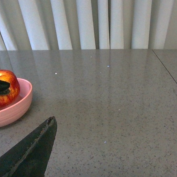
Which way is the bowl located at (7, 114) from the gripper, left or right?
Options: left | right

left

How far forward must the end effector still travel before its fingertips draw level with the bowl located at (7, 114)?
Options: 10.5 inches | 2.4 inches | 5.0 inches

5.0 inches

